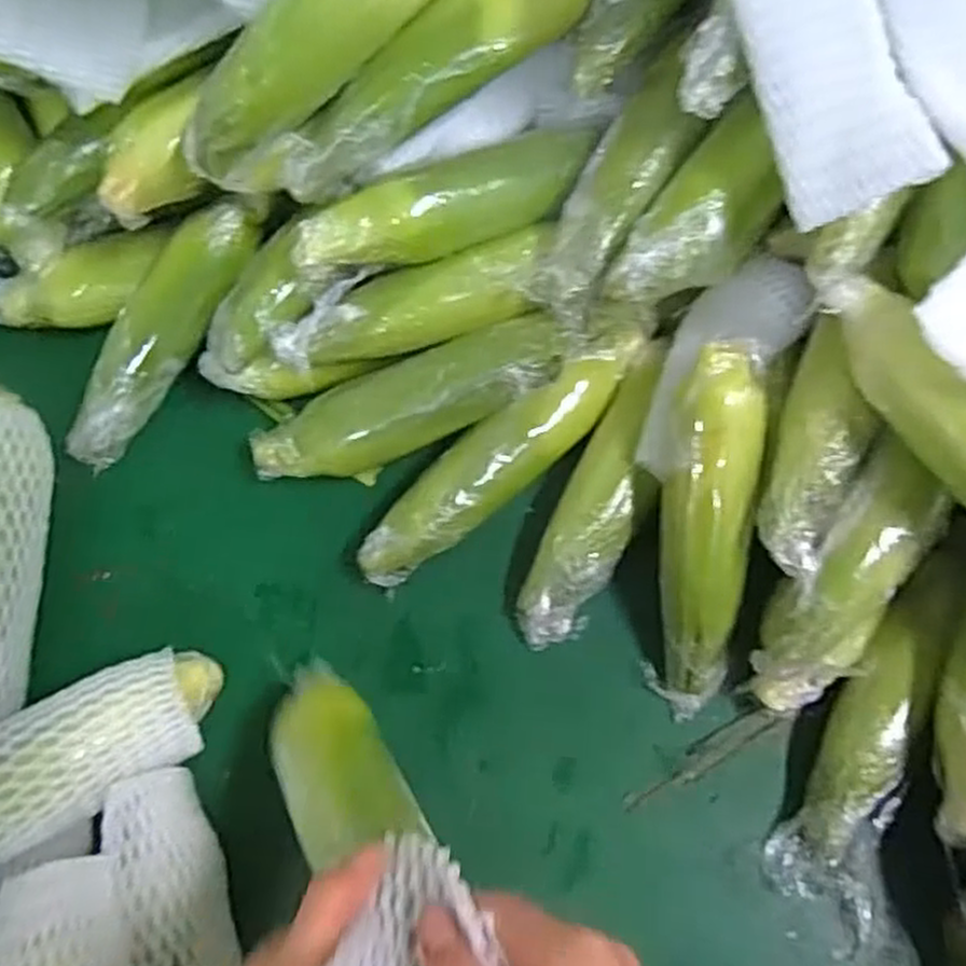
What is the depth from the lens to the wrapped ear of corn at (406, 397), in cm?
55.8
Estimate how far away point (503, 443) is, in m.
0.535
